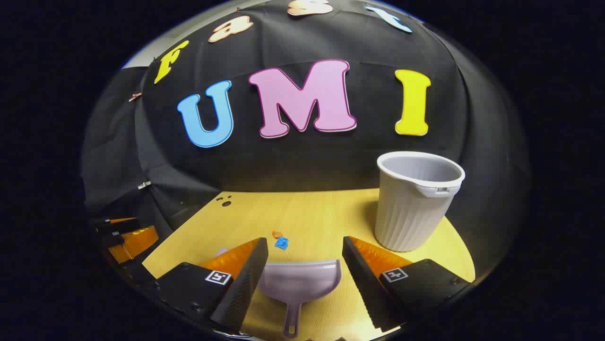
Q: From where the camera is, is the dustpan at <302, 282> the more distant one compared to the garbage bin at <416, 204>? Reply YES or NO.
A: YES
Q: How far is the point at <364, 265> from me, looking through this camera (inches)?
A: The point at <364, 265> sits about 3.3in away.
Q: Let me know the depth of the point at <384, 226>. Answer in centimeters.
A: Close to 32.2cm.
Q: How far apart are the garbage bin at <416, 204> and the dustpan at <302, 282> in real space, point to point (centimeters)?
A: About 31.6cm apart.
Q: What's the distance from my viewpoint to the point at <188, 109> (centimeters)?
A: About 51.1cm.
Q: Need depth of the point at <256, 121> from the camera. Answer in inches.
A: Depth: 22.7in.
